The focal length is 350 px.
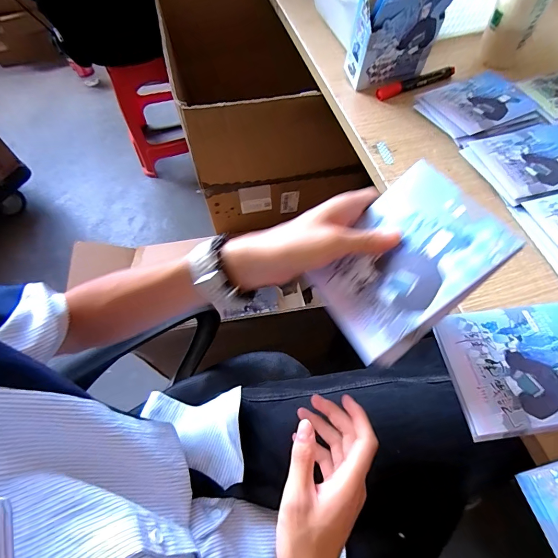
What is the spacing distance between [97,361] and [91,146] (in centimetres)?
162.1

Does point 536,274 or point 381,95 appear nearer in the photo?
point 536,274

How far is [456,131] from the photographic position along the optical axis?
1.600 feet

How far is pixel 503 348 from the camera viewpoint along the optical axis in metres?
0.32

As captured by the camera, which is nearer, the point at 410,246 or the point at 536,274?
the point at 410,246

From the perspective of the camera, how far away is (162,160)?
1521mm

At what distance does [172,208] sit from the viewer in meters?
1.46

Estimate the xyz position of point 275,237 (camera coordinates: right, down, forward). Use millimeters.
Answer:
(-3, -36, 302)

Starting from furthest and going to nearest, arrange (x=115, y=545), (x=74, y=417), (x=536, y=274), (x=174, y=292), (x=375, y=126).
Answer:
(x=375, y=126) > (x=536, y=274) > (x=174, y=292) > (x=74, y=417) > (x=115, y=545)

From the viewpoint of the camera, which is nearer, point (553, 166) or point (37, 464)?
point (37, 464)

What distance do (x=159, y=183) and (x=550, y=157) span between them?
1437 mm

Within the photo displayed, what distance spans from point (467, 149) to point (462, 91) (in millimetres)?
116

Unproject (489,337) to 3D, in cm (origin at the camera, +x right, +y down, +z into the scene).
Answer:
(20.0, 5.6, 32.9)

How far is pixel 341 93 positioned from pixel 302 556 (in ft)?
2.01

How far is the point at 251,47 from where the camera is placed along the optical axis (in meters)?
1.04

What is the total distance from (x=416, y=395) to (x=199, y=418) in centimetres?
28.3

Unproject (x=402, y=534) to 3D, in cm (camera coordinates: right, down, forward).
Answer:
(14.2, 29.3, 39.8)

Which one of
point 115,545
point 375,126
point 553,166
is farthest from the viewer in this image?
point 375,126

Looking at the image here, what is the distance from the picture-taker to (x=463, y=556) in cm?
80.2

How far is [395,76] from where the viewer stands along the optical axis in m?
0.56

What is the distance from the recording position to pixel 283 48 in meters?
1.02

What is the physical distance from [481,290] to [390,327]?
174 mm

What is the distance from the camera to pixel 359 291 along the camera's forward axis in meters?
0.30
